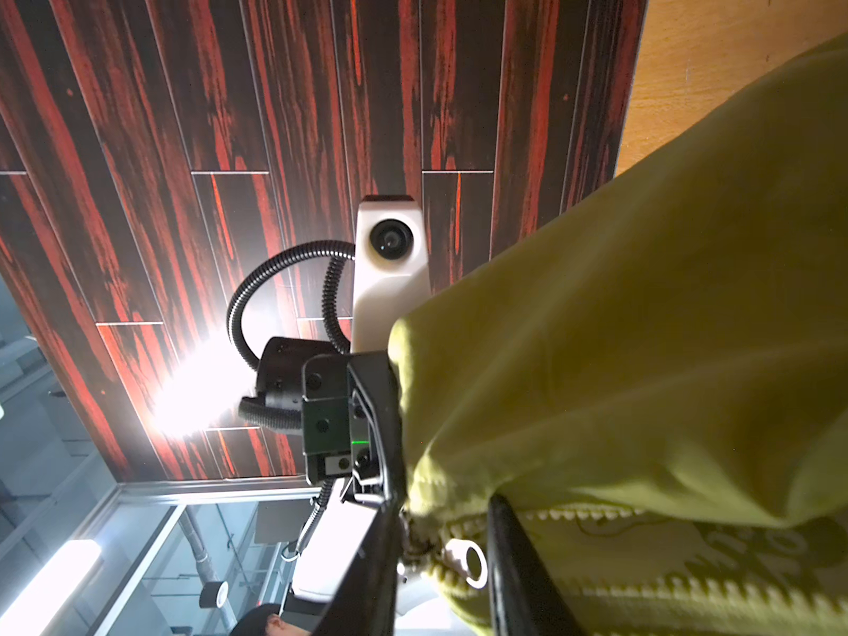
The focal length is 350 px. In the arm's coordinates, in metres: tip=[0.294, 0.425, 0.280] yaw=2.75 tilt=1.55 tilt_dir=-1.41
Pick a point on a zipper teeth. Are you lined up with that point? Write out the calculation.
Zipper teeth: pixel (695, 603)
Going straight down, the gripper lands at: (513, 516)
Error right in the image ≈ 0.009 m
Error up in the image ≈ -0.018 m
Image right, in the arm's axes = (cos(yaw), sin(yaw)) = (cos(2.75), sin(2.75)) = (-0.924, 0.382)
Image up, in the arm's axes = (-sin(yaw), cos(yaw)) = (-0.382, -0.924)
Move = error right · image right + error up · image up = 0.009 · (-0.924, 0.382) + (-0.018) · (-0.382, -0.924) = (-0.001, 0.020) m
Target = tip + move = (0.294, 0.425) + (-0.001, 0.020) = (0.293, 0.445) m
Length of the move = √((-0.001)² + 0.020²) = 0.02002 m
Lined up (within 0.02 m)? 0.02002 ≥ 0.02, so no
